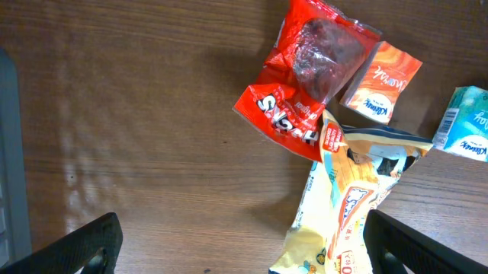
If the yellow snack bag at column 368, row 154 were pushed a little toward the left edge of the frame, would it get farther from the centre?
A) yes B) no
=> B) no
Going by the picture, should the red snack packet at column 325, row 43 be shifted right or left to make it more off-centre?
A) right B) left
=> A) right
